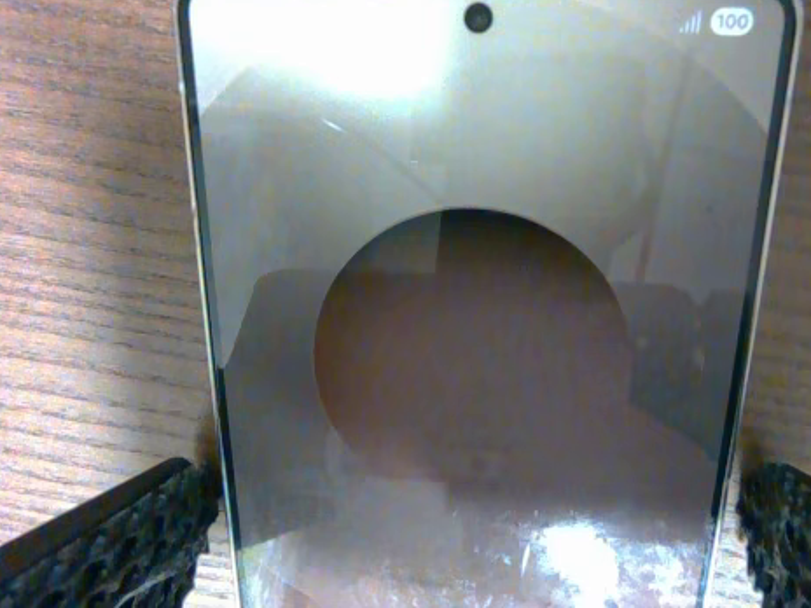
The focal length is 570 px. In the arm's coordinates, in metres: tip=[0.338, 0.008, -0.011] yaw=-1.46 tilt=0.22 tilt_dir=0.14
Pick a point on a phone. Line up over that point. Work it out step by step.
Phone: pixel (486, 147)
Going straight down, the gripper lands at: (476, 495)
Offset right in the picture ≈ 0.001 m
Offset up in the picture ≈ 0.056 m
Picture right, in the arm's axes = (cos(yaw), sin(yaw)) = (cos(-1.46), sin(-1.46)) = (0.111, -0.994)
Picture up, in the arm's axes = (-sin(yaw), cos(yaw)) = (0.994, 0.111)
Move = offset right * picture right + offset up * picture up = 0.001 * (0.111, -0.994) + 0.056 * (0.994, 0.111) = (0.056, 0.005) m
Target = tip + move = (0.338, 0.008) + (0.056, 0.005) = (0.394, 0.013) m
Length of the move = sqrt(0.056^2 + 0.005^2) = 0.056 m
Already lined up (within 0.02 m)? 0.056 >= 0.02, so no
